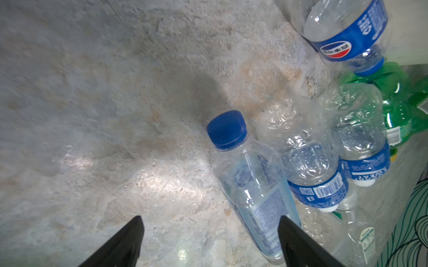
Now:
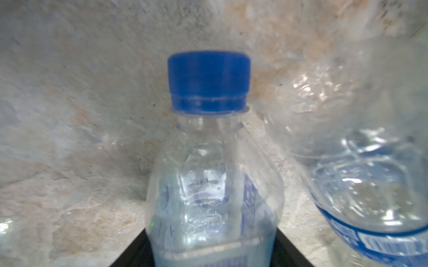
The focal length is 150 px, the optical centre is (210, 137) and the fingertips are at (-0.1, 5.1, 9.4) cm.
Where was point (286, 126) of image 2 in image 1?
[267, 136]
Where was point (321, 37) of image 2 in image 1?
[281, 89]
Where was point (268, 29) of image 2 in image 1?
[258, 82]
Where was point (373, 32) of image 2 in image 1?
[303, 90]
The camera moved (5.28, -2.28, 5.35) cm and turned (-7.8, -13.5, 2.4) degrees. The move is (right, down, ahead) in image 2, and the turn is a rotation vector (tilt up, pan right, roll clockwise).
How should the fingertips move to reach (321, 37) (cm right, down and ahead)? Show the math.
In image 1: (281, 89)
Lens distortion: small
With the camera's turn undone = (281, 89) rotated by (7.8, 13.5, -2.4) degrees = (334, 50)
Disparity in x = 334 - 321 = 13 px
Pixels from centre = 334 - 210 = 124 px
Depth = (focal length * move right - pixels from centre * move ahead) / disparity = (150 * 5.28 - 124 * 5.35) / 13 = (792 - 663.4) / 13 = 128.6 / 13 = 9.9 cm
Right of the camera ≈ 7.3 cm
Down from the camera ≈ -6.2 cm
From the fingertips = (right, down, depth) - fingertips = (7.3, -6.2, 9.9) - (-0.1, 5.1, 9.4) = (7.4, -11.3, 0.5) cm
If I closed now, would that point be between the fingertips? no
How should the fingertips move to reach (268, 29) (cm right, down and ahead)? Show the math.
In image 1: (258, 82)
Lens distortion: small
With the camera's turn undone = (258, 82) rotated by (7.8, 13.5, -2.4) degrees = (303, 46)
Disparity in x = 303 - 268 = 35 px
Pixels from centre = 303 - 210 = 93 px
Depth = (focal length * move right - pixels from centre * move ahead) / disparity = (150 * 5.28 - 93 * 5.35) / 35 = (792 - 497.55) / 35 = 294.45 / 35 = 8.4 cm
Right of the camera ≈ 3.2 cm
Down from the camera ≈ -5.7 cm
From the fingertips = (right, down, depth) - fingertips = (3.2, -5.7, 8.4) - (-0.1, 5.1, 9.4) = (3.3, -10.8, -1.0) cm
If I closed now, would that point be between the fingertips? no
